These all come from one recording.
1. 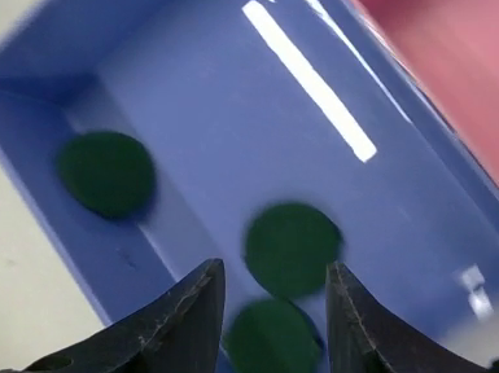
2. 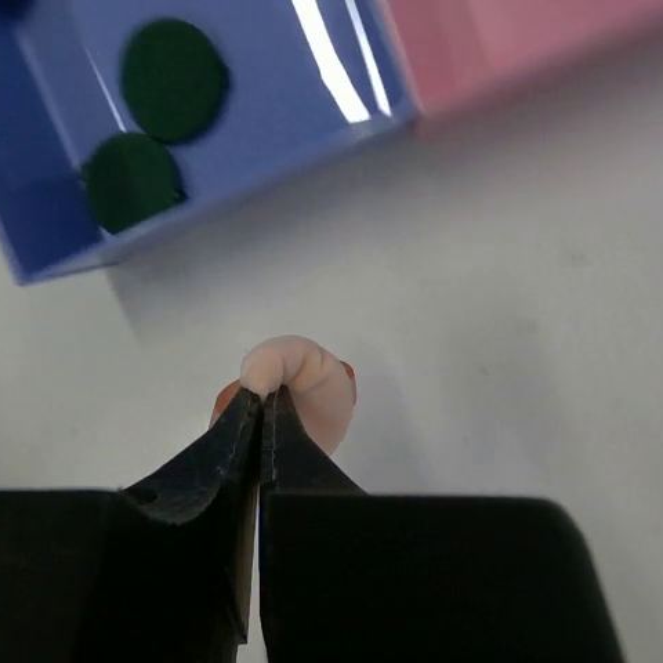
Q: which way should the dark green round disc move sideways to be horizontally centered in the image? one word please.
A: right
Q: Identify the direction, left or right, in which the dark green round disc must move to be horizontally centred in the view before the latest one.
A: right
